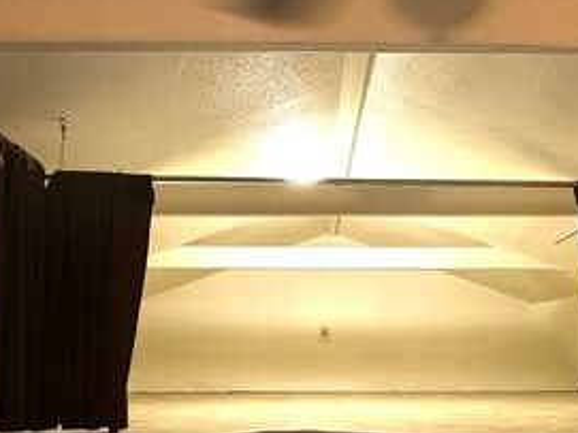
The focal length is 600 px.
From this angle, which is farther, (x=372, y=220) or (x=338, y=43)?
(x=372, y=220)

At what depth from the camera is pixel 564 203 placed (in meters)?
3.45

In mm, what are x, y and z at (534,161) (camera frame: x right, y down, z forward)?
(1300, -271, 3223)

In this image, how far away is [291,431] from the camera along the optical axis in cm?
226

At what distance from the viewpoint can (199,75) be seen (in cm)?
254

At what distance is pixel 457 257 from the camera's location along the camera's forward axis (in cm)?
479

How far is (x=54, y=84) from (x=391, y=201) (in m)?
1.81

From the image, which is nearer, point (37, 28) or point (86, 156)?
point (37, 28)

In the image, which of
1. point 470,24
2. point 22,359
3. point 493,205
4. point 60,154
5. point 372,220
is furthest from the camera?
point 372,220

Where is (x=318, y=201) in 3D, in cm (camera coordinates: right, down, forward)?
(18, -6, 355)

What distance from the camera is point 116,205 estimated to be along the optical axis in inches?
99.4

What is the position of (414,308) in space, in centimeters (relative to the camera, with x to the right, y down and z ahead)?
(119, 88, 556)

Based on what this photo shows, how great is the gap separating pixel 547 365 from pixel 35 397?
4790 millimetres

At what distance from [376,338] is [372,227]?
4.07ft

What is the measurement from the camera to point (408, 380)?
5515 millimetres

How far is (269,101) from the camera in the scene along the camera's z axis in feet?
9.19

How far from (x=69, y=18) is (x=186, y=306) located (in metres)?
4.13

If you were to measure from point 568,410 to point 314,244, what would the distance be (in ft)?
8.36

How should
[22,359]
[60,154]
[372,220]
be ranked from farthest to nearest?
[372,220] → [60,154] → [22,359]

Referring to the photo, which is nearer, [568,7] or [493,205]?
[568,7]

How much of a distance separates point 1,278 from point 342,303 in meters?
3.76

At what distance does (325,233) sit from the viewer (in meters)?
5.36

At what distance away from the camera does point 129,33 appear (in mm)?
1729
